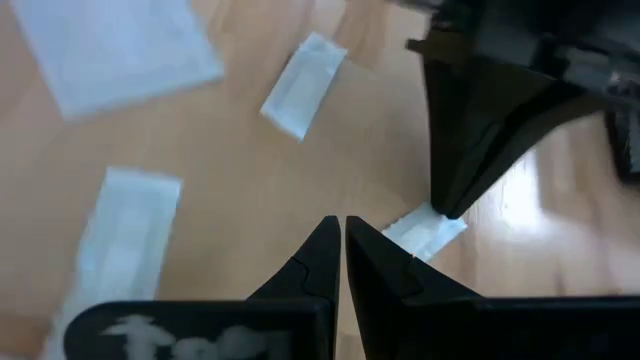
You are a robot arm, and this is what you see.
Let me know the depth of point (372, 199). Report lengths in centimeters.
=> I'd say 14.8 cm.
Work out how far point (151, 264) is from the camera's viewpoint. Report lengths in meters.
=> The camera is 0.106 m from point (151, 264).
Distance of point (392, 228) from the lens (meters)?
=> That's 0.147 m.
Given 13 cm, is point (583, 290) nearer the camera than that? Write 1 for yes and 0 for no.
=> 0
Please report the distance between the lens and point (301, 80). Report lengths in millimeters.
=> 154 mm from the camera.
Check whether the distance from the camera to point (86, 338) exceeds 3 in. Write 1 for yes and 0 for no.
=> 0
